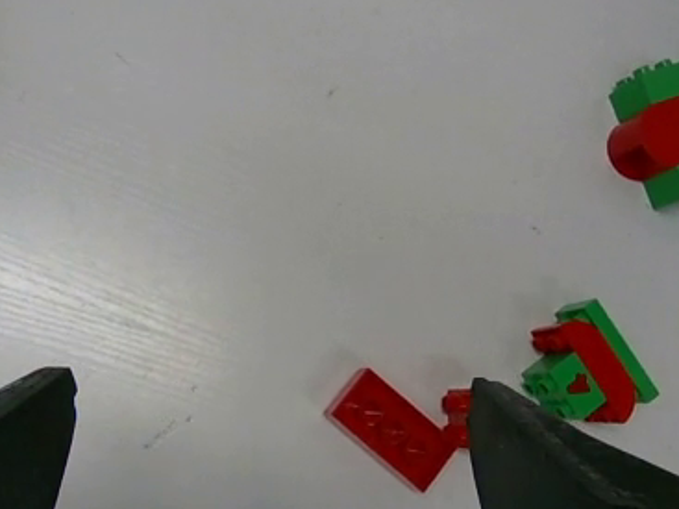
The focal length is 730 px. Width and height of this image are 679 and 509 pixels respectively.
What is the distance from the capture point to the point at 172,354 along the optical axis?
0.370 metres

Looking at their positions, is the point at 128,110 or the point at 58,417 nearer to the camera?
the point at 58,417

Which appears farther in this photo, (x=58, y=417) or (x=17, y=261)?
(x=17, y=261)

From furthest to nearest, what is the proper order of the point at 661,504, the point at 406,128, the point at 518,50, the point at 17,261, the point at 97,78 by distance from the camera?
1. the point at 518,50
2. the point at 406,128
3. the point at 97,78
4. the point at 17,261
5. the point at 661,504

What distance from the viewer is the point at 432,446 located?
1.227ft

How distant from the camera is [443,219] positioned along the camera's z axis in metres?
0.421

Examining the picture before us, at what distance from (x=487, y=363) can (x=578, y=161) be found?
0.137m

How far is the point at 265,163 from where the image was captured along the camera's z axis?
0.402m

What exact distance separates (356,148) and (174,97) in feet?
0.341

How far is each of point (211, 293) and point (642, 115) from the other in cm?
26.5

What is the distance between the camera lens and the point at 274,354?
0.383m

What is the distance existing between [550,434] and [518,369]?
317 mm

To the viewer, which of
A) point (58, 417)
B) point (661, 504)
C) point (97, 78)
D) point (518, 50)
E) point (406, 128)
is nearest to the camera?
point (661, 504)

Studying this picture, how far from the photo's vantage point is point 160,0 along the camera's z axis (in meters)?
0.406

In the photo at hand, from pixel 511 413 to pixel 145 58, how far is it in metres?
0.335

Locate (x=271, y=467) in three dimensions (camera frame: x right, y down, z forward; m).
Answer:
(-0.036, 0.111, 0.371)

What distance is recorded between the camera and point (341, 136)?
1.365ft

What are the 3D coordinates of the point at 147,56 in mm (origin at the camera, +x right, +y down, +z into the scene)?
(-105, -107, 398)

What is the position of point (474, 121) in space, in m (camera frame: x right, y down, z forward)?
(0.078, -0.077, 0.438)

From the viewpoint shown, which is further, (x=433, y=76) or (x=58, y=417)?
(x=433, y=76)

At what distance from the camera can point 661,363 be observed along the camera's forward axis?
1.436ft

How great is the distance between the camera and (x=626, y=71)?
1.545ft
